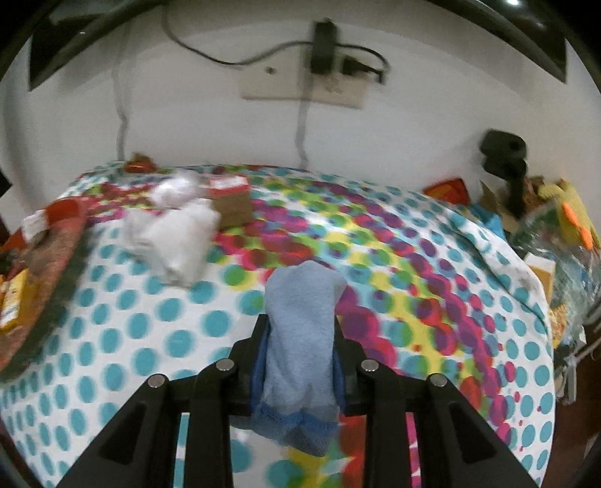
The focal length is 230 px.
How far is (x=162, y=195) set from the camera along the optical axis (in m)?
0.239

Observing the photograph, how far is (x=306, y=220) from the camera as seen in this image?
0.857 feet

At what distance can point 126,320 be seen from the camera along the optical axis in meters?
0.158

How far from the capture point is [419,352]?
6.19 inches

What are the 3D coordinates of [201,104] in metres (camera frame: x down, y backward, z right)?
(-0.243, -0.280, -0.149)

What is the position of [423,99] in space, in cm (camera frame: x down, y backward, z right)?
(-22.6, -23.0, 17.9)

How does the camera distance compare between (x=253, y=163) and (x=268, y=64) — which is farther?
(x=253, y=163)

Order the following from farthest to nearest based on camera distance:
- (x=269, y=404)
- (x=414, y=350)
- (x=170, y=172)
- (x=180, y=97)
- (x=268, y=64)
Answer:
(x=170, y=172) > (x=180, y=97) > (x=268, y=64) > (x=414, y=350) > (x=269, y=404)

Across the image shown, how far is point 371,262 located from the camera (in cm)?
22.3

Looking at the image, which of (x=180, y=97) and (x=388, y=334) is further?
(x=180, y=97)

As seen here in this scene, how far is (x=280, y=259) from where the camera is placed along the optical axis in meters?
0.220

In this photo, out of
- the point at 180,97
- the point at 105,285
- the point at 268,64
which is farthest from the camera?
the point at 180,97

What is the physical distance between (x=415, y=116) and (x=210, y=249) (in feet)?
1.067

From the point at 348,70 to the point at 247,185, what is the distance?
0.648ft

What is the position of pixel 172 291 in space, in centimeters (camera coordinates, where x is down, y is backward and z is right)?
(2.9, -18.5, -11.2)

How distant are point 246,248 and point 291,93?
22.4 cm

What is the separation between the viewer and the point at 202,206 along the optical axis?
0.654 ft

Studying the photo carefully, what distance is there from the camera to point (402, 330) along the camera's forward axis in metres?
0.172

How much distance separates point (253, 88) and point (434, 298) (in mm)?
348

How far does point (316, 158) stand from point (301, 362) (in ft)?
1.048

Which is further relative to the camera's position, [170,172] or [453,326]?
[170,172]

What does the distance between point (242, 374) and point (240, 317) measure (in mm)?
110

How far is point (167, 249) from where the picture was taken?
163 millimetres
